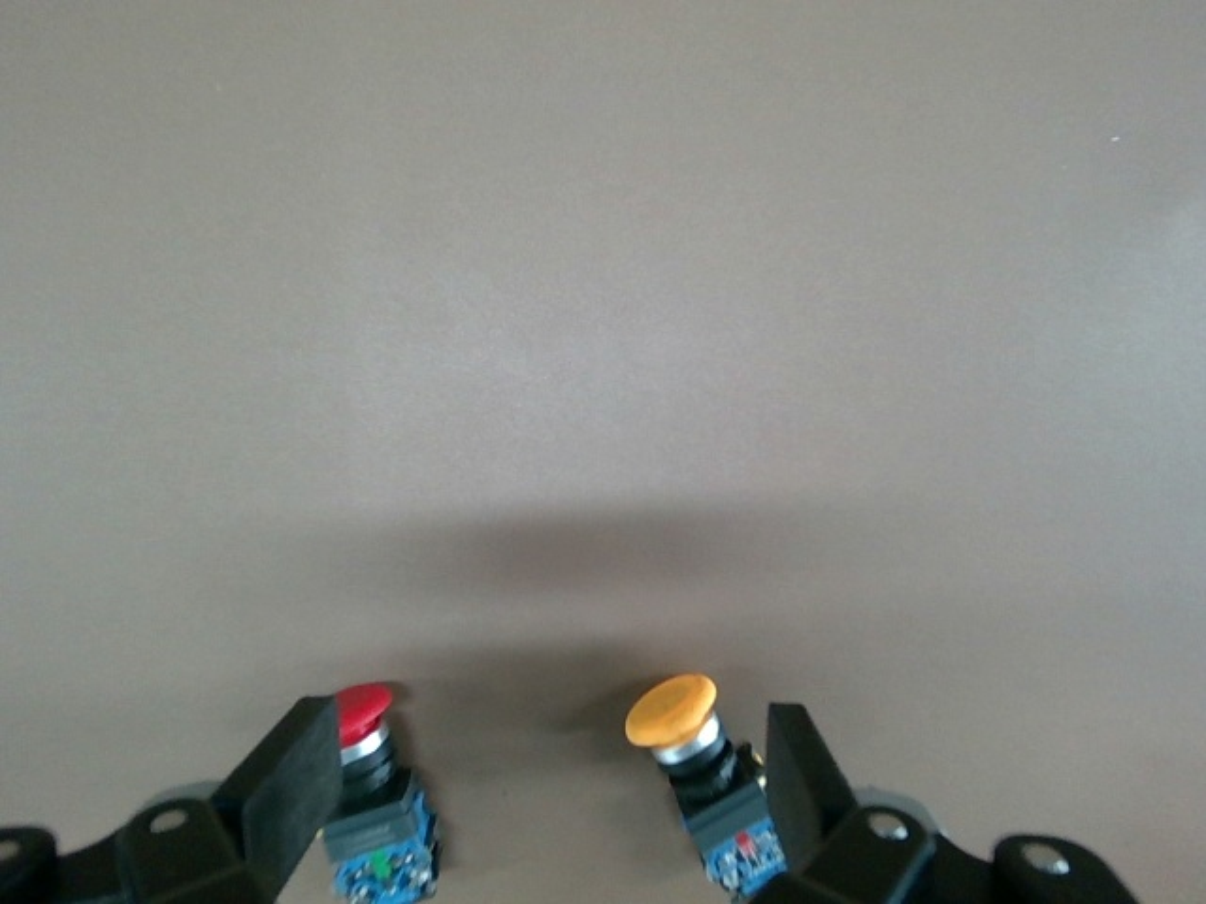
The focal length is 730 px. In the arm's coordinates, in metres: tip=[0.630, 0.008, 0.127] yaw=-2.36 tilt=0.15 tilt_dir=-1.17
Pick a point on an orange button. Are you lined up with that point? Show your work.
Orange button: pixel (690, 754)
Going straight down, the gripper lands at: (560, 609)
Offset right in the picture ≈ 0.048 m
Offset up in the picture ≈ -0.050 m
Picture right, in the arm's axes = (cos(yaw), sin(yaw)) = (cos(-2.36), sin(-2.36)) = (-0.710, -0.704)
Picture up, in the arm's axes = (-sin(yaw), cos(yaw)) = (0.704, -0.710)
Move = offset right × picture right + offset up × picture up = 0.048 × (-0.710, -0.704) + (-0.050) × (0.704, -0.710) = (-0.069, 0.002) m
New position = tip + move = (0.630, 0.008) + (-0.069, 0.002) = (0.561, 0.010) m
Distance to move = √((-0.069)² + 0.002²) = 0.069 m
Lined up (within 0.02 m)? 0.069 ≥ 0.02, so no
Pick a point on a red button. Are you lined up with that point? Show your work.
Red button: pixel (368, 782)
Going straight down, the gripper lands at: (560, 609)
Offset right in the picture ≈ -0.071 m
Offset up in the picture ≈ -0.058 m
Picture right, in the arm's axes = (cos(yaw), sin(yaw)) = (cos(-2.36), sin(-2.36)) = (-0.710, -0.704)
Picture up, in the arm's axes = (-sin(yaw), cos(yaw)) = (0.704, -0.710)
Move = offset right × picture right + offset up × picture up = -0.071 × (-0.710, -0.704) + (-0.058) × (0.704, -0.710) = (0.010, 0.091) m
New position = tip + move = (0.630, 0.008) + (0.010, 0.091) = (0.640, 0.099) m
Distance to move = √(0.010² + 0.091²) = 0.092 m
Lined up (within 0.02 m)? 0.092 ≥ 0.02, so no
